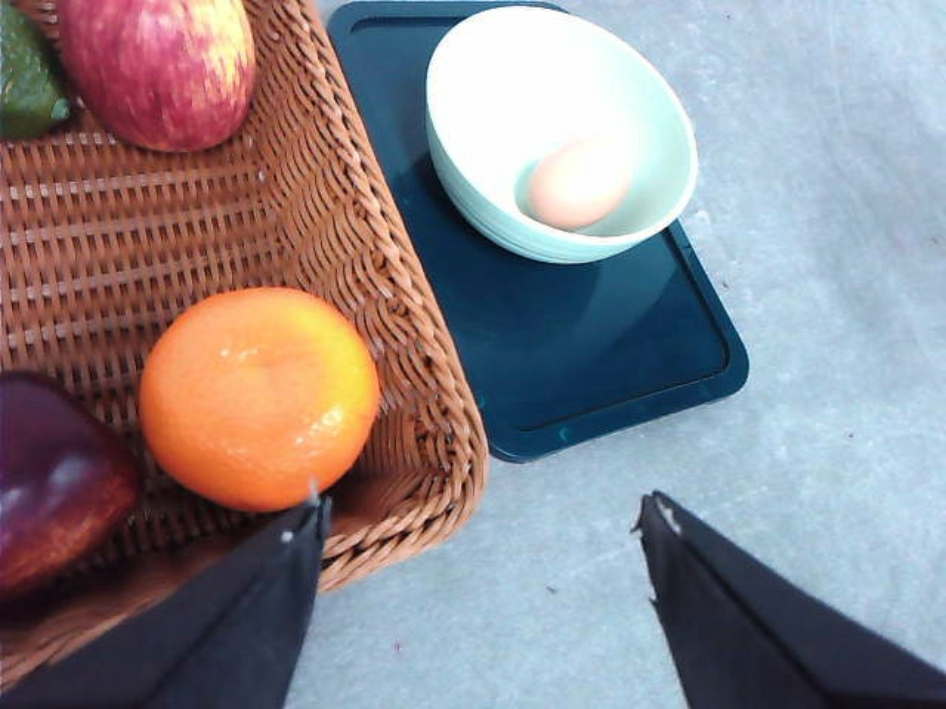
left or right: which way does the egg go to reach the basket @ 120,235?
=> left
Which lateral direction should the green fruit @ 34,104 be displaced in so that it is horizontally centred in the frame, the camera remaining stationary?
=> right
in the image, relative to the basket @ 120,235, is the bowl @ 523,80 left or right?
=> right
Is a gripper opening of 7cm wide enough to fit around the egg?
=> yep
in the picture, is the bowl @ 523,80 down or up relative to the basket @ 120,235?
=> up
